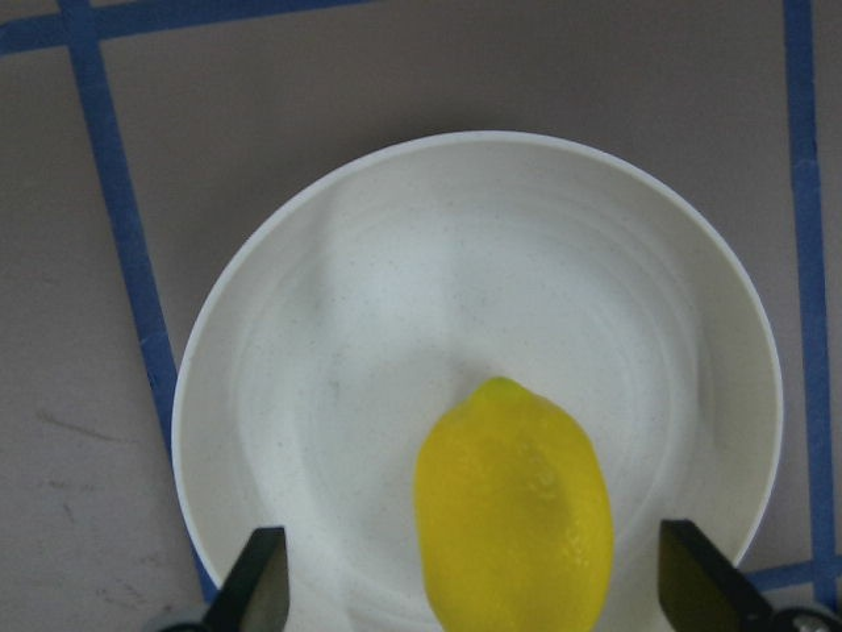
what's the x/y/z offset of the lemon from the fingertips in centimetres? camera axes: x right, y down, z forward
(1.3, -0.4, 0.8)
